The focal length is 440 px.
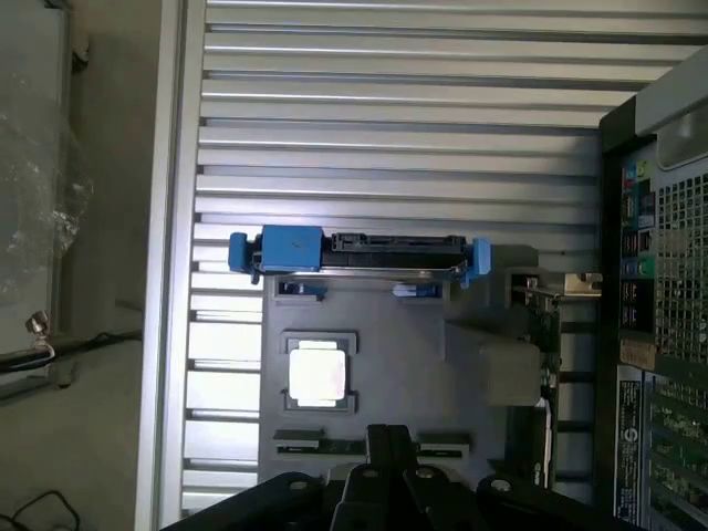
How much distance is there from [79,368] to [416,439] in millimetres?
1241

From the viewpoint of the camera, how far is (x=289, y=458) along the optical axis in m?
0.313

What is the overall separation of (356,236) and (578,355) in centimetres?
24.5

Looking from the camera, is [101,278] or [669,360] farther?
[101,278]

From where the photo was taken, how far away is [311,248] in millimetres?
188

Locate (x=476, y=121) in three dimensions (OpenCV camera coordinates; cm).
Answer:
(9.9, -12.1, 35.0)

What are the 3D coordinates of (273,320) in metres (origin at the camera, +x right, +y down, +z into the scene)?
(-0.062, 0.039, 0.339)

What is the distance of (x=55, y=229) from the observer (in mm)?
1084

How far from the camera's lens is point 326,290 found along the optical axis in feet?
1.108

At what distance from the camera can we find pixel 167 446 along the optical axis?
346 mm

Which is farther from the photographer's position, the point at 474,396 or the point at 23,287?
the point at 23,287

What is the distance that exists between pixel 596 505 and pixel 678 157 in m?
0.257

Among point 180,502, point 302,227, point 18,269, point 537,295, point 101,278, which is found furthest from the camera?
point 101,278

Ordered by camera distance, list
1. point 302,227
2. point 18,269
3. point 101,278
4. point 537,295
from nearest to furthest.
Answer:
point 302,227 < point 537,295 < point 18,269 < point 101,278

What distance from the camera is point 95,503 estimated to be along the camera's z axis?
1.216m

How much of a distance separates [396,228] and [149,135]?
1152mm

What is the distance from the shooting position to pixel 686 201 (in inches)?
10.32

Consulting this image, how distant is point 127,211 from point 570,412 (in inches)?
49.23

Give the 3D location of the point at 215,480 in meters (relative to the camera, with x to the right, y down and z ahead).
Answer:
(-0.109, 0.167, 0.343)

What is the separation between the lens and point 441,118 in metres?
0.351

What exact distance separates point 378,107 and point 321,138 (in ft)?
0.174

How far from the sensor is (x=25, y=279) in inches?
41.97

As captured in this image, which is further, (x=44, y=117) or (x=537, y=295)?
(x=44, y=117)
